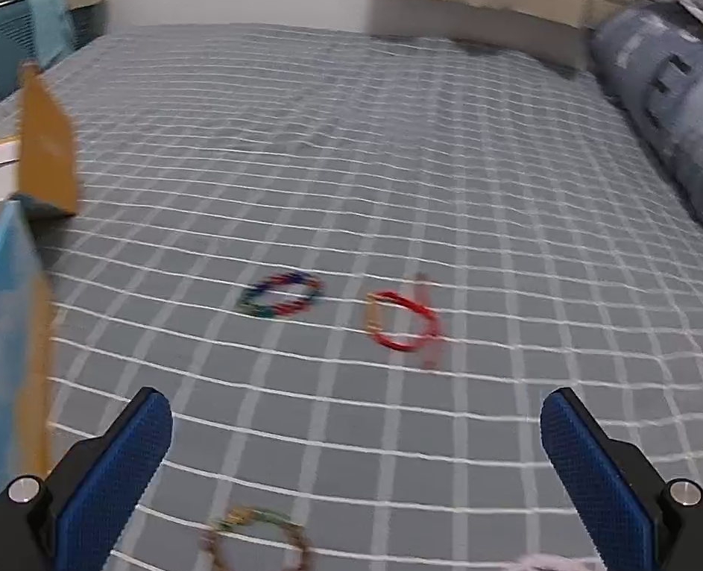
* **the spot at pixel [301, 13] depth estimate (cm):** 107.8
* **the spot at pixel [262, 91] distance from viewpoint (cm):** 85.8
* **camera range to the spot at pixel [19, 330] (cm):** 26.8
